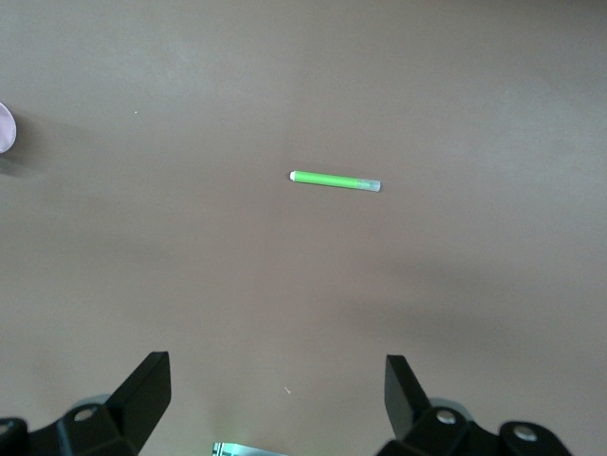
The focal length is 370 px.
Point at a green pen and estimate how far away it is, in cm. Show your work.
Location: (334, 180)
Opposite edges: (289, 175), (380, 187)
Size in the image = sqrt((380 - 289)**2 + (187 - 175)**2) = 92 px
Real size ~ 13.6 cm
Distance = focal length * real size / size in the image = 370 * 13.6 / 92 = 54.7 cm
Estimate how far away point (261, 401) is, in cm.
63.8
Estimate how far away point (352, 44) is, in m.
0.51
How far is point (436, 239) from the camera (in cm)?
56.4
